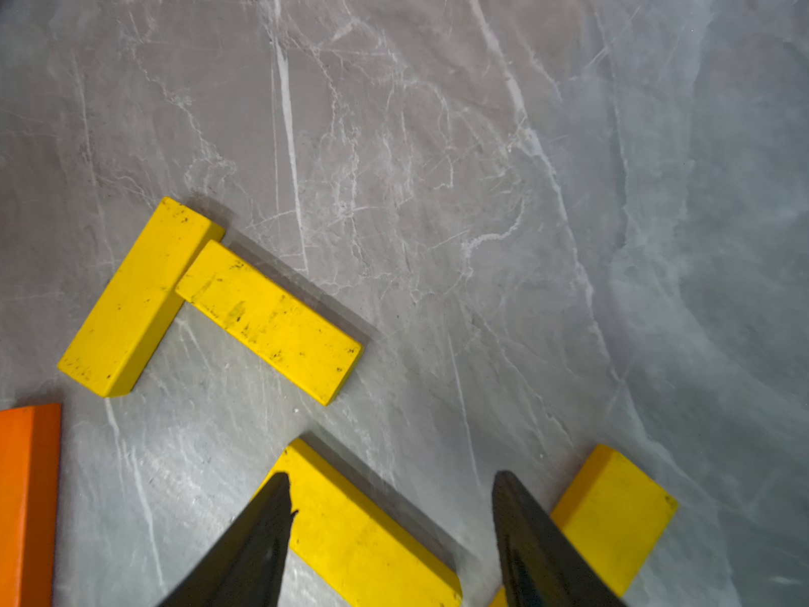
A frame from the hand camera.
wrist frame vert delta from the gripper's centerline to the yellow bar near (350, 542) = down by 60 millimetres
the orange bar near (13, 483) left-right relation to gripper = left
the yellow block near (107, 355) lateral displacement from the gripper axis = left by 133 millimetres
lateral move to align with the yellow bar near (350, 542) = left by 18 millimetres
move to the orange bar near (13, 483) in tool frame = left by 169 millimetres, then down by 49 millimetres, then forward by 36 millimetres
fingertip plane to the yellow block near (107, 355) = 66 millimetres
